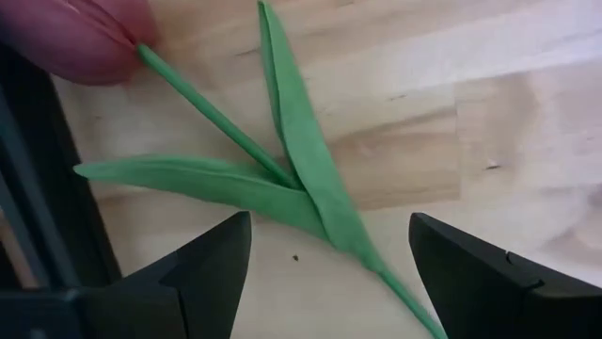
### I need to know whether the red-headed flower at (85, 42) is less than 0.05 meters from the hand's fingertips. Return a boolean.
false

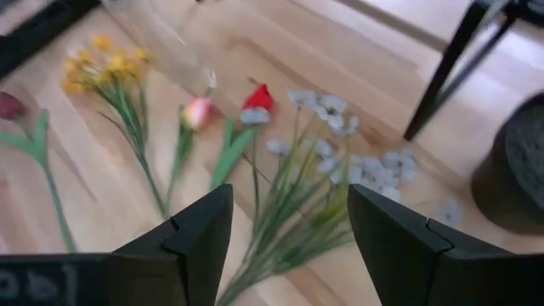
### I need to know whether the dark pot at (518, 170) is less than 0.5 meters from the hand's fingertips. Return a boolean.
true

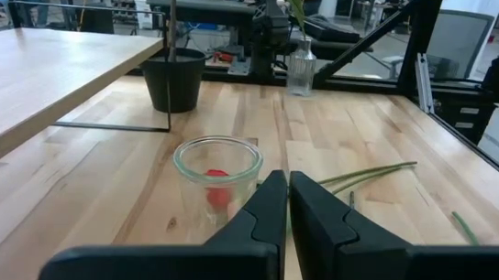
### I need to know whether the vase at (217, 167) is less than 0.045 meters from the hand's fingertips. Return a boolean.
false

